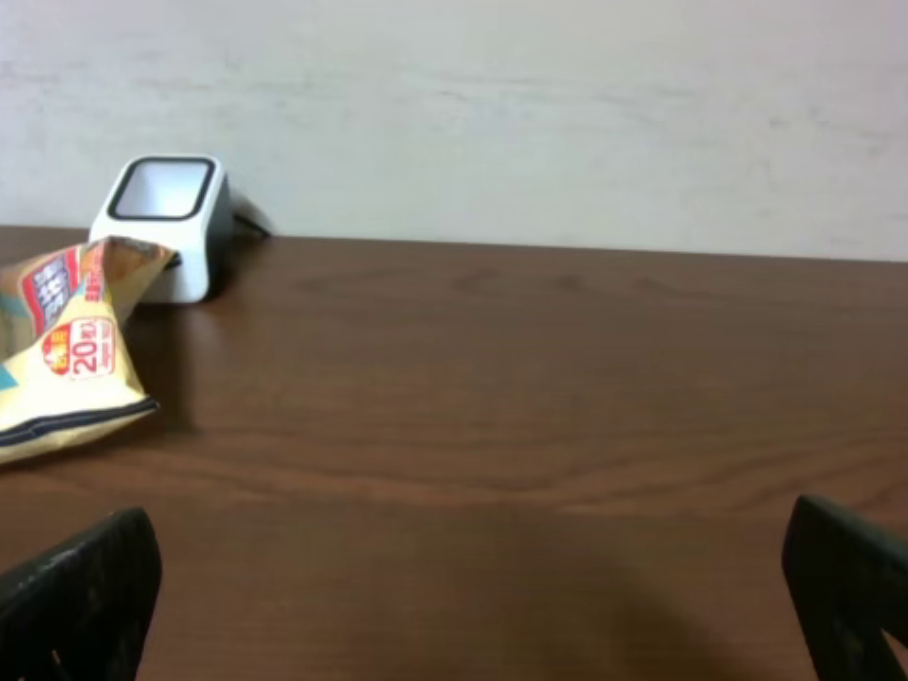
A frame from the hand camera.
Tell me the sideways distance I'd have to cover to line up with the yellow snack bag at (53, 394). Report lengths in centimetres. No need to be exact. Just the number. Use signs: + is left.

20

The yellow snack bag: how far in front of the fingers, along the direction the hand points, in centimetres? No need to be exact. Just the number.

19

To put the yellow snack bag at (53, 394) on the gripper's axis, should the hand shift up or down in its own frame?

down

